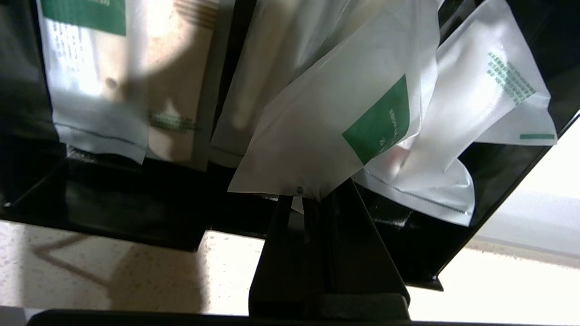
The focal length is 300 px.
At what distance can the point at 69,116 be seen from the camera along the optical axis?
13.2 centimetres

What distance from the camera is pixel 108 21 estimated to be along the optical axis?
10.8cm

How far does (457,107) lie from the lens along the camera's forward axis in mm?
120

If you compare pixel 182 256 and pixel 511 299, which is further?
pixel 511 299

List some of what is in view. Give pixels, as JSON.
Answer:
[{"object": "white packet", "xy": [326, 135]}]

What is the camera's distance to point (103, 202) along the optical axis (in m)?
0.137

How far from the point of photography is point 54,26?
0.353 ft

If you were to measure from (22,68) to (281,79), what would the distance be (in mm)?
101

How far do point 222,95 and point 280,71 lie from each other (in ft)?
0.103

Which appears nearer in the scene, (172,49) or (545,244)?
(172,49)

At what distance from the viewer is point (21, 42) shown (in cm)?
11.0

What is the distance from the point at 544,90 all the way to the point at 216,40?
12.7 centimetres

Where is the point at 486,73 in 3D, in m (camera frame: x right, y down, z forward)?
(0.076, -0.037, 0.113)

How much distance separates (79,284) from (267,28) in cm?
22.3

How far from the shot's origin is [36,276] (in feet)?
0.675

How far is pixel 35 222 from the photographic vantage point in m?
0.122

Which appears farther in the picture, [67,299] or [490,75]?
[67,299]

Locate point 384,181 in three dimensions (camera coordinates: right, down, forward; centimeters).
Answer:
(4.9, 0.6, 15.2)
